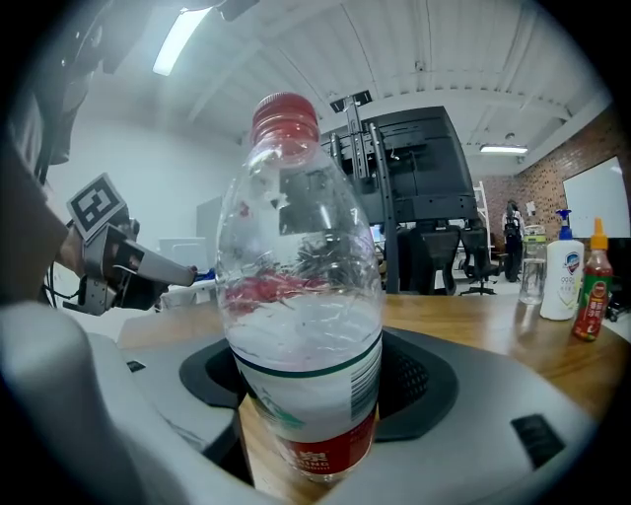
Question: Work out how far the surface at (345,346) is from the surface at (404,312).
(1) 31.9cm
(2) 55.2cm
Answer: (1) 31.9cm

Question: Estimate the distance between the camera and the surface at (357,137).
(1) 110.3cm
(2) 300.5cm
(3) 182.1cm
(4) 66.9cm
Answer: (4) 66.9cm

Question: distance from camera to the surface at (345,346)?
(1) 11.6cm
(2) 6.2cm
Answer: (2) 6.2cm

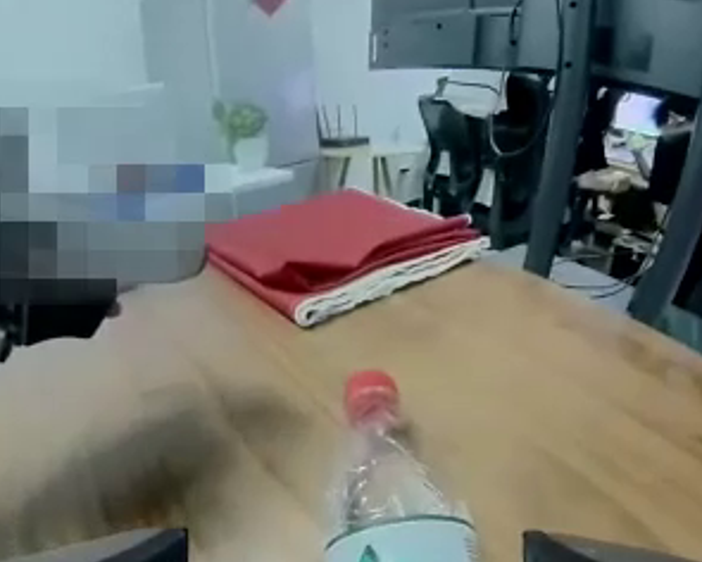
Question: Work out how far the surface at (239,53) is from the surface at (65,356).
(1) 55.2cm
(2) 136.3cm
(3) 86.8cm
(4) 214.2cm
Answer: (2) 136.3cm

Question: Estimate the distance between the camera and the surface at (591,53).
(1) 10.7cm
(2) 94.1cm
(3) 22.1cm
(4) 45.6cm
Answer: (4) 45.6cm

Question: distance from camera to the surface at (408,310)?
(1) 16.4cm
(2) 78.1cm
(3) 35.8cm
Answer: (3) 35.8cm

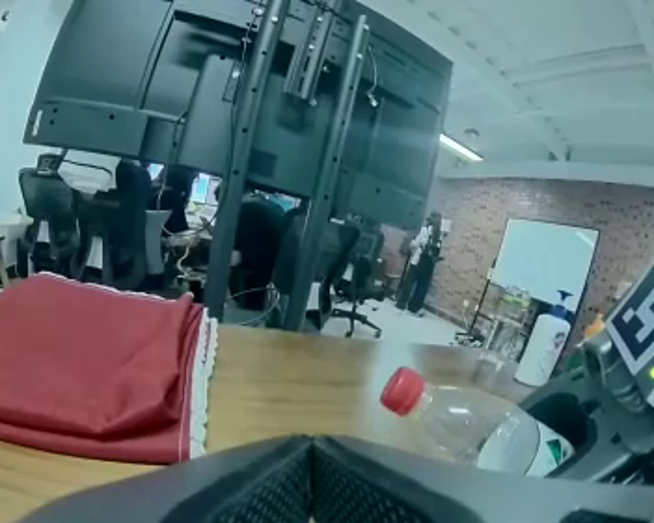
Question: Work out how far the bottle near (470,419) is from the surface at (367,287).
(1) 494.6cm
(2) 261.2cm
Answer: (2) 261.2cm

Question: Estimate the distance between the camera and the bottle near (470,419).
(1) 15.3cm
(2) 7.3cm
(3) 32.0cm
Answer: (1) 15.3cm

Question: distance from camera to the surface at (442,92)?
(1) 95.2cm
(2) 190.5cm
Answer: (1) 95.2cm

